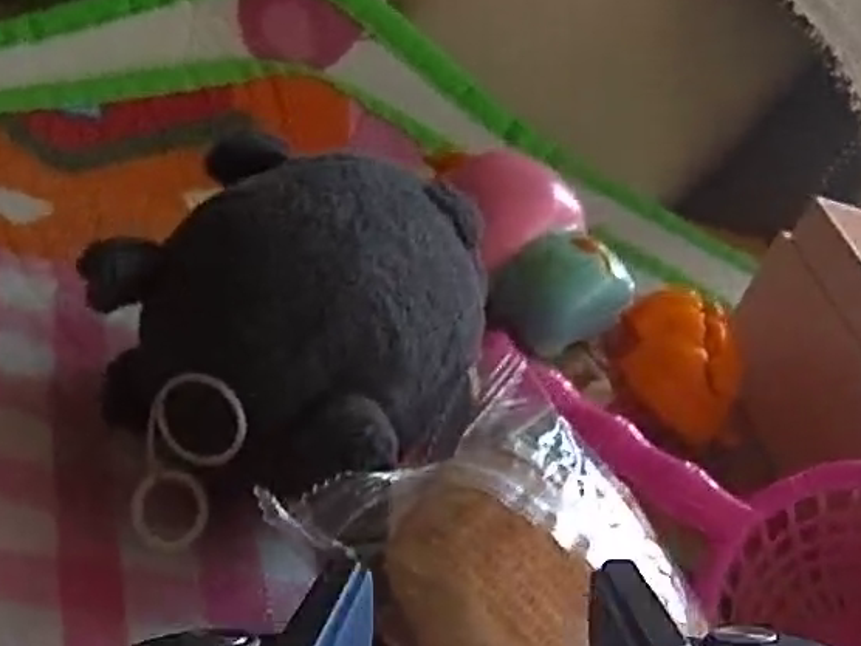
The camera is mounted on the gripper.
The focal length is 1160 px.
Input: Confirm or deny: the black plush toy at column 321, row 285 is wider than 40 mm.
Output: yes
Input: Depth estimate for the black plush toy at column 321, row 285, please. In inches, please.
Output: 9.3 in
